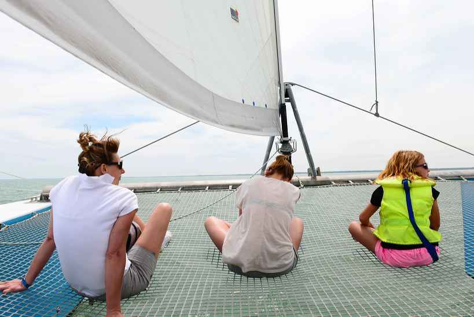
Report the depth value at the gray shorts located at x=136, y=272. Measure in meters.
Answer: approx. 1.883m
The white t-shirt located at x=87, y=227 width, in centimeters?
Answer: approx. 56.2cm
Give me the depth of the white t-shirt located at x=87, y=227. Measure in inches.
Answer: approx. 63.9in
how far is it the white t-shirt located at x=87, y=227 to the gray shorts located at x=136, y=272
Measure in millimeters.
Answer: approx. 426mm
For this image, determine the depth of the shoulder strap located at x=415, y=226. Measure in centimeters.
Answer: approx. 210.6cm
